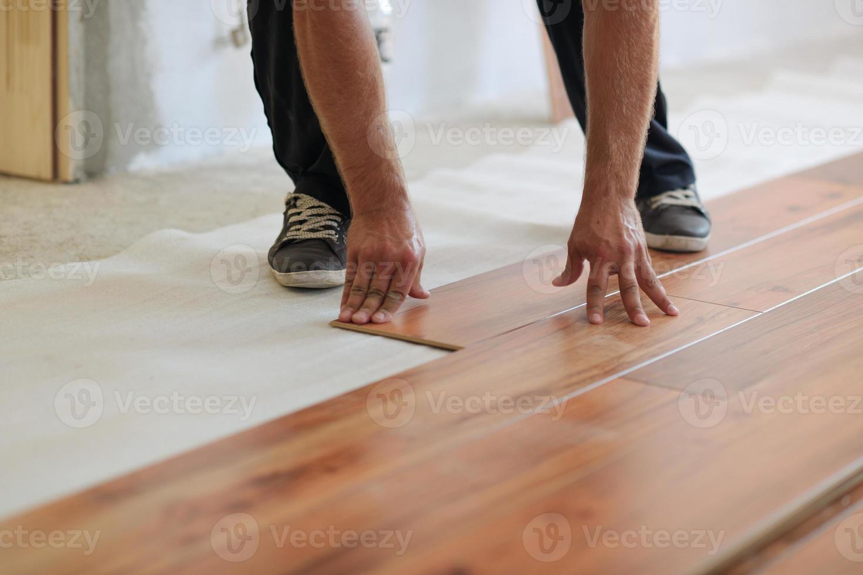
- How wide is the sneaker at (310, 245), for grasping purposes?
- Just about 0.10 m.
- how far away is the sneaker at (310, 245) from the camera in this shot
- Somewhere near 2.00 m.
